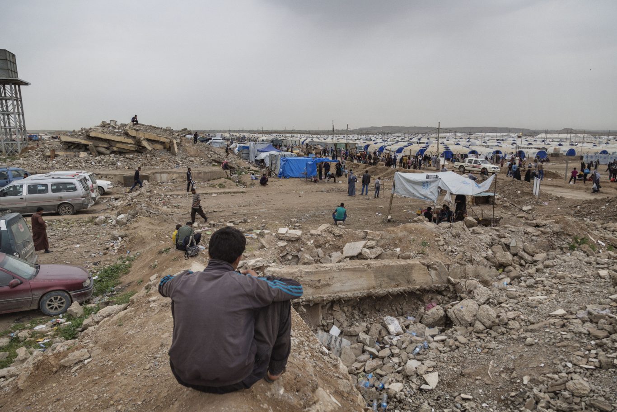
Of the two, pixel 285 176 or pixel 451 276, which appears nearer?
pixel 451 276

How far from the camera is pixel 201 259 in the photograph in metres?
7.76

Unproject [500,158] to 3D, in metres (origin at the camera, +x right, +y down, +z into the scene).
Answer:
(18.43, -4.55, 33.75)

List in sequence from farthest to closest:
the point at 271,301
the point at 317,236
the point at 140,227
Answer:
1. the point at 140,227
2. the point at 317,236
3. the point at 271,301

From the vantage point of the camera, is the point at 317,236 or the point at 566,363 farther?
the point at 317,236

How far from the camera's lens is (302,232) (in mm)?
10258

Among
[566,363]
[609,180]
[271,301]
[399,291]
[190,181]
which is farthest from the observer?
[609,180]

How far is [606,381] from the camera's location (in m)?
4.42

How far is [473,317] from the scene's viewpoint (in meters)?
6.64

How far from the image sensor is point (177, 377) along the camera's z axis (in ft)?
7.42

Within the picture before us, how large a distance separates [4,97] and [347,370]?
116ft

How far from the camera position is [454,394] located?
4988mm

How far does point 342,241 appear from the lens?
369 inches

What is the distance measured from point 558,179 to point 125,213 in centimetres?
2672

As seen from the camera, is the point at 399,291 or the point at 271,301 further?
the point at 399,291

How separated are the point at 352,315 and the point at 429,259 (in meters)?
2.28

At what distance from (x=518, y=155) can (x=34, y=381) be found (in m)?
37.1

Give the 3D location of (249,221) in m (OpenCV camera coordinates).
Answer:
(-2.17, 0.56, 12.94)

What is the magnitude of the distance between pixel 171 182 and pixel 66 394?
19041 mm

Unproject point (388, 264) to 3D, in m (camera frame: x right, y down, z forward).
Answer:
(1.73, 1.27, 7.66)

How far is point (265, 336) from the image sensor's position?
2.24 meters

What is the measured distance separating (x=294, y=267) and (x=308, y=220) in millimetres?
6333

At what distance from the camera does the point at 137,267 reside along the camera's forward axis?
8.54m
